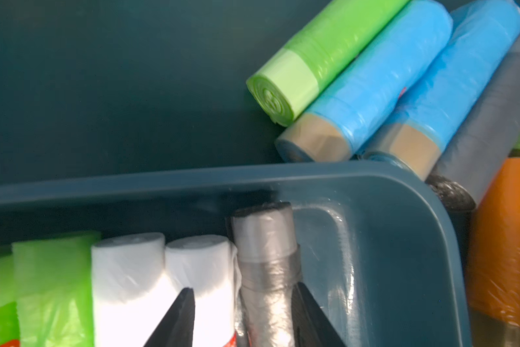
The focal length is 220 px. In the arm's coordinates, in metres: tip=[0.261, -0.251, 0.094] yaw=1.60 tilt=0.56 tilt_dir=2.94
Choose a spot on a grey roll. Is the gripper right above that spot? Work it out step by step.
Grey roll: at (264, 233)
Where the gripper would land: (230, 251)
Error right in the image ≈ 0.019 m
Error up in the image ≈ 0.012 m
Image right, in the arm's axes = (cos(yaw), sin(yaw)) = (cos(1.60), sin(1.60)) = (-0.029, 1.000)
Image up, in the arm's axes = (-sin(yaw), cos(yaw)) = (-1.000, -0.029)
Move = error right · image right + error up · image up = 0.019 · (-0.029, 1.000) + 0.012 · (-1.000, -0.029) = (-0.013, 0.019) m
New position = tip + move = (0.261, -0.251) + (-0.013, 0.019) = (0.248, -0.232) m
Length of the move = √((-0.013)² + 0.019²) = 0.023 m
Lined up (within 0.02 m)? 0.023 ≥ 0.02, so no
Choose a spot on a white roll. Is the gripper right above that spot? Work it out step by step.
White roll: at (135, 293)
Where the gripper would land: (230, 251)
Error right in the image ≈ -0.056 m
Error up in the image ≈ -0.018 m
Image right, in the arm's axes = (cos(yaw), sin(yaw)) = (cos(1.60), sin(1.60)) = (-0.029, 1.000)
Image up, in the arm's axes = (-sin(yaw), cos(yaw)) = (-1.000, -0.029)
Move = error right · image right + error up · image up = -0.056 · (-0.029, 1.000) + (-0.018) · (-1.000, -0.029) = (0.020, -0.055) m
New position = tip + move = (0.261, -0.251) + (0.020, -0.055) = (0.281, -0.306) m
Length of the move = √(0.020² + (-0.055)²) = 0.059 m
Lined up (within 0.02 m)? 0.059 ≥ 0.02, so no
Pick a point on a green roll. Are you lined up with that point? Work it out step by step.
Green roll: at (316, 54)
Where the gripper would land: (230, 251)
Error right in the image ≈ 0.062 m
Error up in the image ≈ 0.124 m
Image right, in the arm's axes = (cos(yaw), sin(yaw)) = (cos(1.60), sin(1.60)) = (-0.029, 1.000)
Image up, in the arm's axes = (-sin(yaw), cos(yaw)) = (-1.000, -0.029)
Move = error right · image right + error up · image up = 0.062 · (-0.029, 1.000) + 0.124 · (-1.000, -0.029) = (-0.126, 0.058) m
New position = tip + move = (0.261, -0.251) + (-0.126, 0.058) = (0.135, -0.193) m
Length of the move = √((-0.126)² + 0.058²) = 0.139 m
Lined up (within 0.02 m)? 0.139 ≥ 0.02, so no
